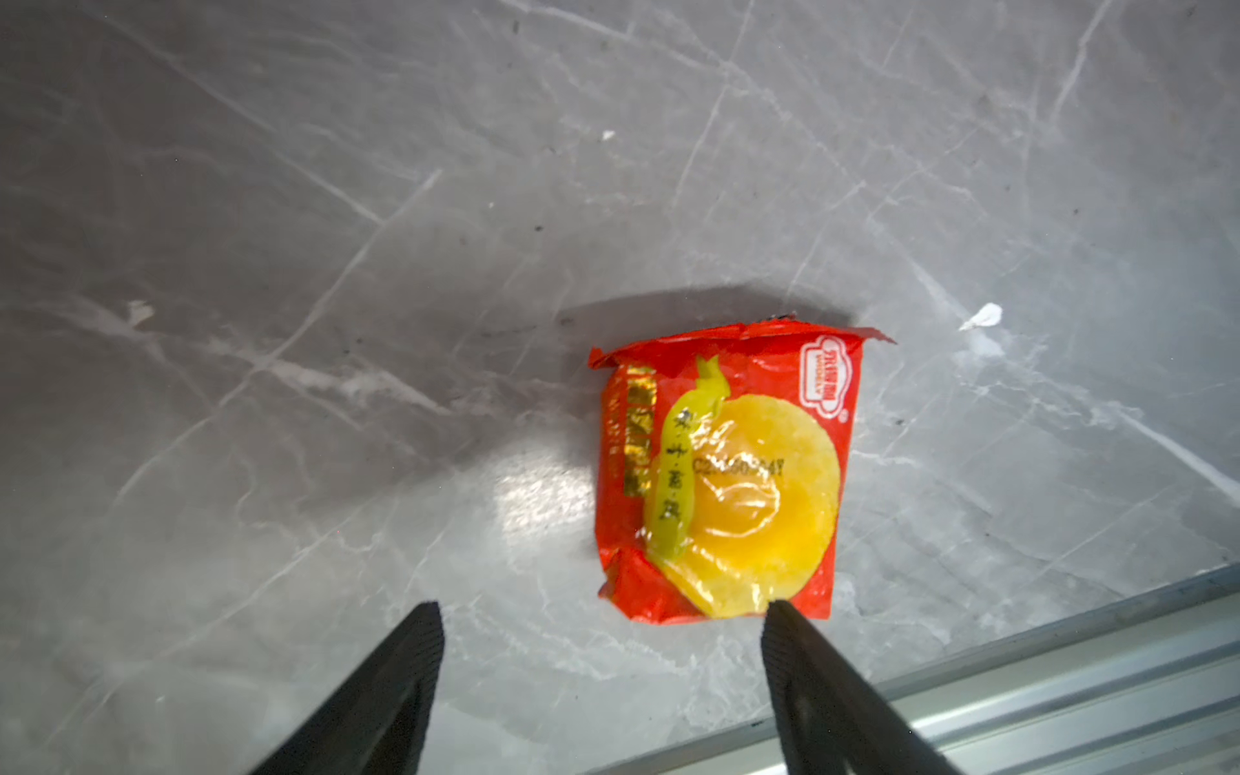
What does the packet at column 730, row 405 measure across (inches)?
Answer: 3 in.
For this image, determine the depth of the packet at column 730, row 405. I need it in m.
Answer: 0.12 m.
